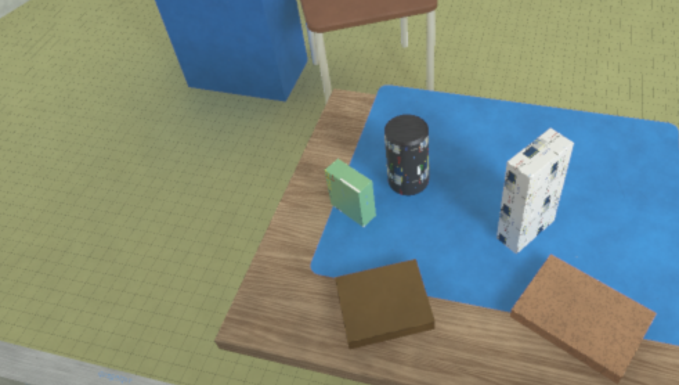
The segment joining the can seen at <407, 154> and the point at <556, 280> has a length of 273mm.
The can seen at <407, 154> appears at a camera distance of 900mm.
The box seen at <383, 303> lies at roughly 841mm from the camera.
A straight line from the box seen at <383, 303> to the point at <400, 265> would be 64mm long.
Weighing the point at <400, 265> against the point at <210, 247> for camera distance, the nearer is the point at <400, 265>.
